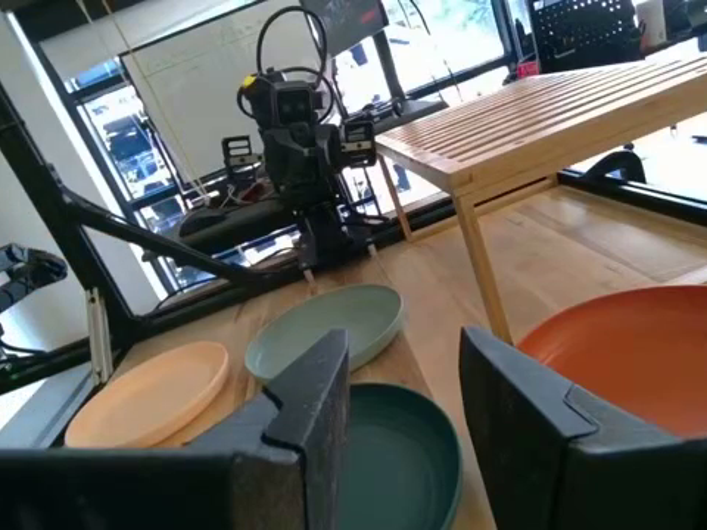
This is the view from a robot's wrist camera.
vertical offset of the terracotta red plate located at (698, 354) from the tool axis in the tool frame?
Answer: Down: 110 millimeters.
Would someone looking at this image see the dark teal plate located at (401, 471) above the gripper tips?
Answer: No.
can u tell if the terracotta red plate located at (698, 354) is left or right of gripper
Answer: Right.
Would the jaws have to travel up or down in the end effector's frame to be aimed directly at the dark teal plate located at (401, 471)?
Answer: Down.
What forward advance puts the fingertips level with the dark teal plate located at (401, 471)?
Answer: 151 millimeters.
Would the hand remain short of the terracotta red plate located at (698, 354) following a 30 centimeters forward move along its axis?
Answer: No.
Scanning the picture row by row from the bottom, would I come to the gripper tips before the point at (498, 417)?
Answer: No.
